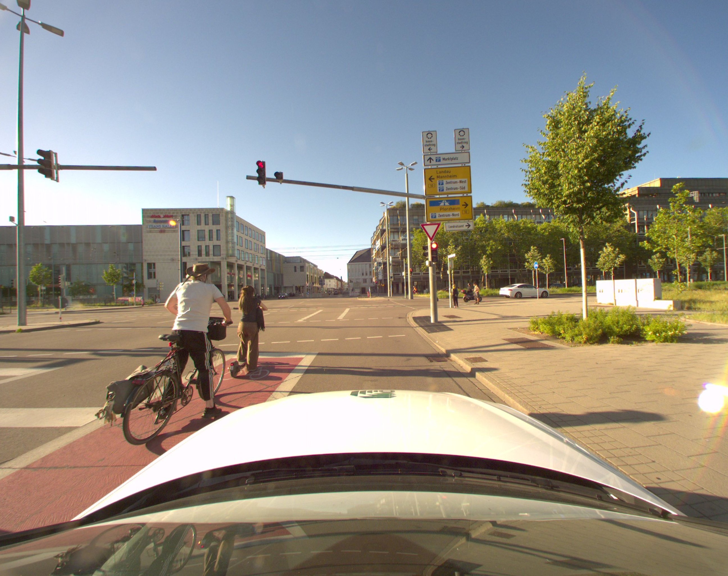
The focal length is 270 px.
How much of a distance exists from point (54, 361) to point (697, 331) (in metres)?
14.9

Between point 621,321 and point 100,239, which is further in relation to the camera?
point 100,239

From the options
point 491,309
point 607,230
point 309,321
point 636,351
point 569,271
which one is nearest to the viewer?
point 636,351

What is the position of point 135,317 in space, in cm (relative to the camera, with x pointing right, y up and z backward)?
(-1466, -193, -1710)

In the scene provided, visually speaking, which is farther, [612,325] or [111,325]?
[111,325]

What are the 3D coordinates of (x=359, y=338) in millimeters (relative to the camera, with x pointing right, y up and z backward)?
(-270, -1518, -8116)

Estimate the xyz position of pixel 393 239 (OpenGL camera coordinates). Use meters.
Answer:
(5.94, 11.09, -65.51)

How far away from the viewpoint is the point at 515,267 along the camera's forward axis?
69.8m

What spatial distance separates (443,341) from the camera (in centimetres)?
742

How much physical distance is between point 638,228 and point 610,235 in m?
13.4

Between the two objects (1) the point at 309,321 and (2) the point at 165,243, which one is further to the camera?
(2) the point at 165,243

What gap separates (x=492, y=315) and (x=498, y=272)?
201ft

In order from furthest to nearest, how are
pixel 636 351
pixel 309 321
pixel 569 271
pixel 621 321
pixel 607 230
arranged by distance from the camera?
pixel 569 271 > pixel 607 230 > pixel 309 321 > pixel 621 321 > pixel 636 351

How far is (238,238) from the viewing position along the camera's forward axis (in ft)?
227

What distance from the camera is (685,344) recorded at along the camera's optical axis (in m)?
5.54

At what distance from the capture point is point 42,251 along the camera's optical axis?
58.8 m

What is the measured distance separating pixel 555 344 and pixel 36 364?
11.2 metres

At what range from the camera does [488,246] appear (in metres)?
54.1

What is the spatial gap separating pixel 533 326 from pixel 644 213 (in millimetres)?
92611

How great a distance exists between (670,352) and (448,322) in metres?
6.34

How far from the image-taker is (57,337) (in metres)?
9.31

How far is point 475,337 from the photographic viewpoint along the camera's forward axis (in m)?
7.51

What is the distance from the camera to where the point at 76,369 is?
5.39m
